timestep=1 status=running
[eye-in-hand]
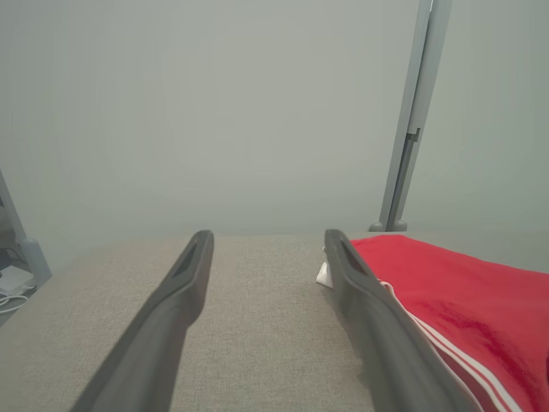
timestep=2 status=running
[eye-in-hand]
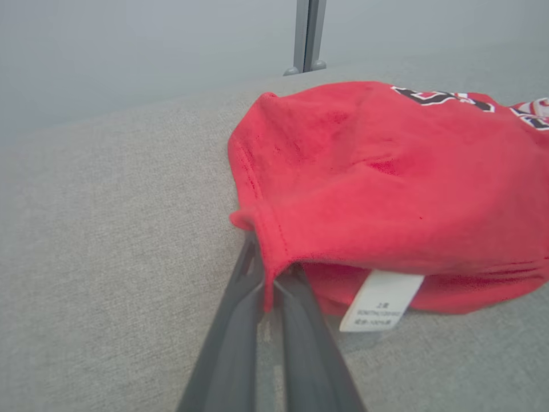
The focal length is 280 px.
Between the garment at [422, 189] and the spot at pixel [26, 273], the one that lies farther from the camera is the spot at pixel [26, 273].
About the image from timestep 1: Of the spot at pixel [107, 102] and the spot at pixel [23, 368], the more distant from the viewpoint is the spot at pixel [107, 102].
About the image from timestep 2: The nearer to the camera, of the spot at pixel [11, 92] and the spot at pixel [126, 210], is the spot at pixel [126, 210].
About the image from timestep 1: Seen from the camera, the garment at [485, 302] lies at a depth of 23.5cm.
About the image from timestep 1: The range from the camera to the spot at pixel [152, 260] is 41.9cm.
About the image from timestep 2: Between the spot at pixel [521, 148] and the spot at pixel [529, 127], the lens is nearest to the spot at pixel [521, 148].
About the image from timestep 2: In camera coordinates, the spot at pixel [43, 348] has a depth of 14.4cm.
